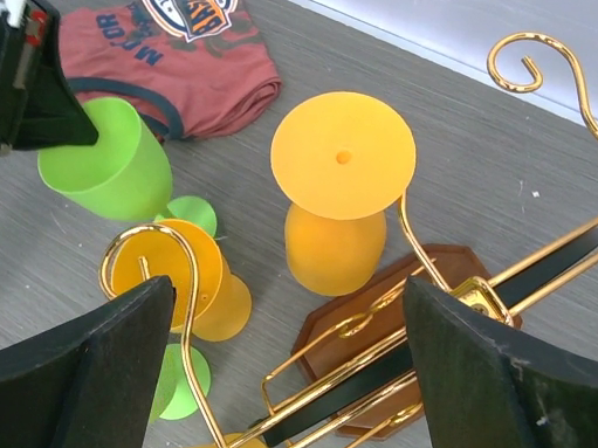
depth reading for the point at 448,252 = 0.480 m
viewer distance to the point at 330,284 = 0.354 m
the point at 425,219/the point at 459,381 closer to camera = The point at 459,381
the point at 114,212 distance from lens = 0.360 m
